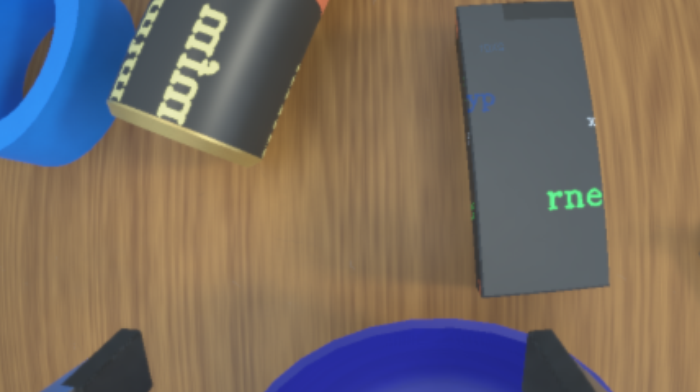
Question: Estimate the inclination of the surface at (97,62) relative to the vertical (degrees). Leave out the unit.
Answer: 0

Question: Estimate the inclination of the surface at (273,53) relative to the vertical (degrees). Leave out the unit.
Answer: 22

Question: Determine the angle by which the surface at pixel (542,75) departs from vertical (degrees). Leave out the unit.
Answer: 90

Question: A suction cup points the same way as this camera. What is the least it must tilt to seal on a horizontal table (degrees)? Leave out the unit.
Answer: 13

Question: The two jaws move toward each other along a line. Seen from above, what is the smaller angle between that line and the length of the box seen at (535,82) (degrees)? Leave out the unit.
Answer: 88

